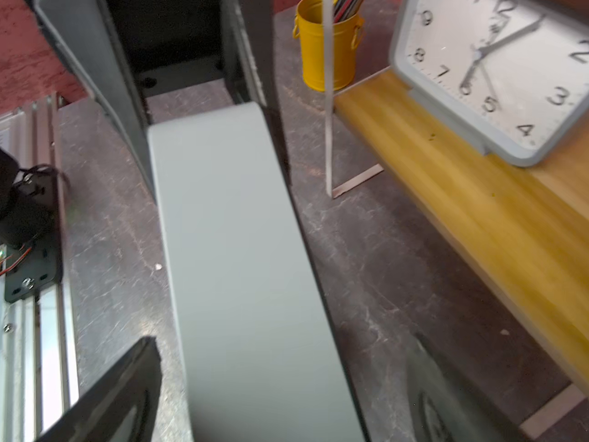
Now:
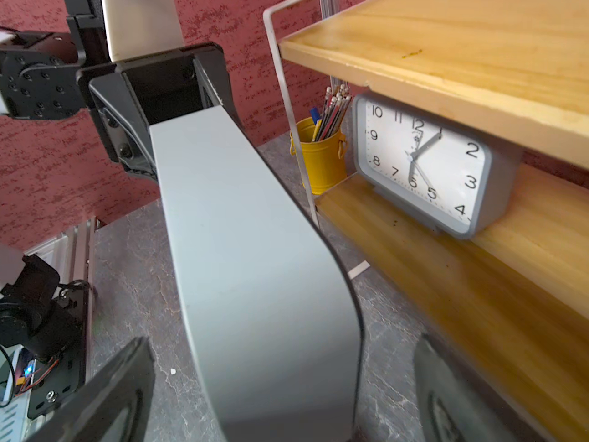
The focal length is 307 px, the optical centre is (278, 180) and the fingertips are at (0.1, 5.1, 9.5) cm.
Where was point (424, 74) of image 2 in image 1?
out of view
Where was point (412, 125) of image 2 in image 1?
[494, 7]
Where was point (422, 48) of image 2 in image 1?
out of view
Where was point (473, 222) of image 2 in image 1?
[543, 148]
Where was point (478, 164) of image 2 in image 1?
[585, 73]
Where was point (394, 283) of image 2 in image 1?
[425, 208]
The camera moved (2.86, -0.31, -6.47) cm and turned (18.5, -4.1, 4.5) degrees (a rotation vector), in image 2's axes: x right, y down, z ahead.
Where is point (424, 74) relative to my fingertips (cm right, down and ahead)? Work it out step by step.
Match in image 1: out of view, so can't triangulate
Estimated depth: about 15.4 cm
Right of the camera: about 7.3 cm
Down from the camera: about -4.9 cm
From the fingertips = (right, down, depth) - fingertips = (7.3, -4.9, 15.4) - (0.1, 5.1, 9.5) = (7.2, -10.0, 5.9) cm
Would the fingertips close on that exact spot? no
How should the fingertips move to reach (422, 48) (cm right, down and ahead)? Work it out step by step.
Match in image 1: out of view, so can't triangulate
Estimated depth: about 17.6 cm
Right of the camera: about 8.2 cm
Down from the camera: about -7.0 cm
From the fingertips = (right, down, depth) - fingertips = (8.2, -7.0, 17.6) - (0.1, 5.1, 9.5) = (8.1, -12.1, 8.1) cm
Would the fingertips close on that exact spot? no
